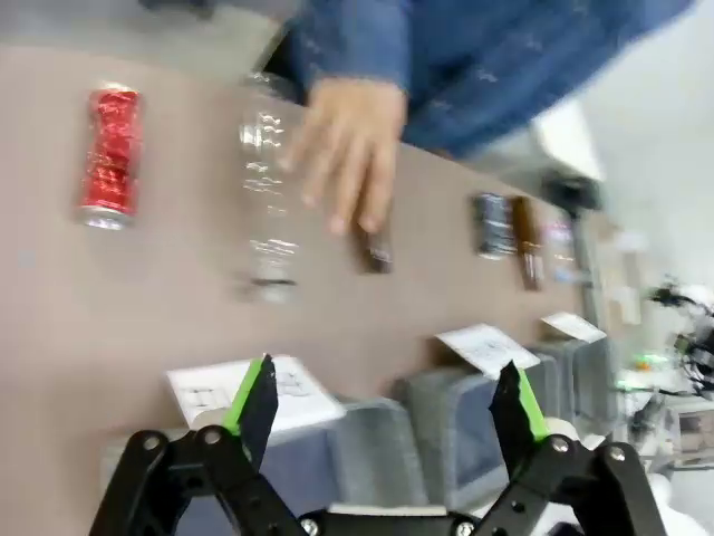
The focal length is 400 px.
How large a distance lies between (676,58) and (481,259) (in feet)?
8.691

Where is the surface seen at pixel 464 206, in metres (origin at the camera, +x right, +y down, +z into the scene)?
(0.190, -0.120, 0.693)

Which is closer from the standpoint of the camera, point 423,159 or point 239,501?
point 239,501

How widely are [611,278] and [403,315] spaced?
1626 millimetres

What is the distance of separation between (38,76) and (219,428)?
16.83 inches

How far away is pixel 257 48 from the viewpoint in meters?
1.561

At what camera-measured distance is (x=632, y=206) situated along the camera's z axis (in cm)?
284.1

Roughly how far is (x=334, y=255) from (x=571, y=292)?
728 mm

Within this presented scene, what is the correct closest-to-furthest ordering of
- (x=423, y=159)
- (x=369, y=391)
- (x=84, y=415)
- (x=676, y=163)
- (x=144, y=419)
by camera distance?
1. (x=84, y=415)
2. (x=144, y=419)
3. (x=369, y=391)
4. (x=423, y=159)
5. (x=676, y=163)

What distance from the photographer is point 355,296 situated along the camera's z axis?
0.501 meters

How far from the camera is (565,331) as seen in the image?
72.4 centimetres

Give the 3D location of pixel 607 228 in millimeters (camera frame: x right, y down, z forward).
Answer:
(1284, -234, 1792)

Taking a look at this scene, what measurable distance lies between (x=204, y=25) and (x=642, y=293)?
2.736 metres

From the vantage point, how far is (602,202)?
120.35 inches

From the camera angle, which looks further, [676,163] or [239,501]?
[676,163]

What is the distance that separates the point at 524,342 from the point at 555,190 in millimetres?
2768

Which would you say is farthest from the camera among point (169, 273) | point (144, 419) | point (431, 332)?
point (431, 332)

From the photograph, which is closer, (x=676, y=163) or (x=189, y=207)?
(x=189, y=207)

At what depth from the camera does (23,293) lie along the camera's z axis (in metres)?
0.271

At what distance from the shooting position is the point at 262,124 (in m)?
0.462

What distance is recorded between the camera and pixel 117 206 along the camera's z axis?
0.303 meters

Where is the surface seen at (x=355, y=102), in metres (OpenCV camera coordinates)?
(-0.002, -0.154, 0.341)

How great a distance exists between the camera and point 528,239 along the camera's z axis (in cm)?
74.9
